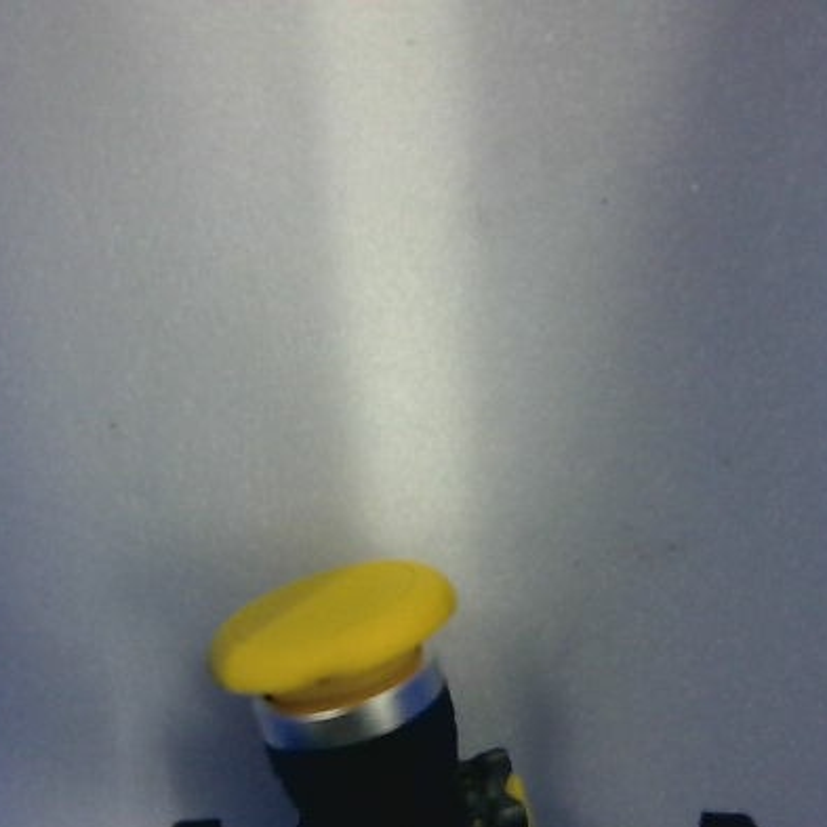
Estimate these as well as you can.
Query: The yellow button at 323,642 length? Reply in plain English.
Result: Roughly 3.7 centimeters at its longest.
Query: which one is more distant the foam at 541,299 or the yellow button at 323,642
Reply in plain English.
Result: The more distant is the foam.
